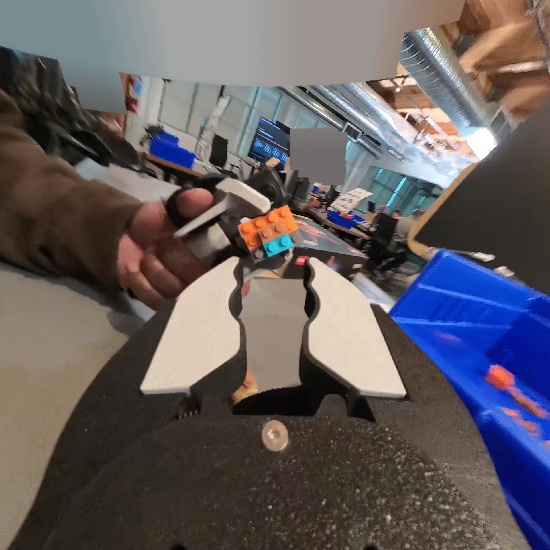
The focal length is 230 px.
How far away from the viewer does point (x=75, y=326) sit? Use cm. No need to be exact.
20 cm from the camera.
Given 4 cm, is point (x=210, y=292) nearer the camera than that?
no
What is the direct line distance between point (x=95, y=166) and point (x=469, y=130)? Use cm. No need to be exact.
Somewhere around 483 cm.
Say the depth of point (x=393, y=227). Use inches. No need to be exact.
Its depth is about 141 in.
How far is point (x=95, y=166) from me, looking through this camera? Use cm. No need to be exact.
The depth is 58 cm.
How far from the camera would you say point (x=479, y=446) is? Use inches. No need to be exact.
Its depth is about 2 in.
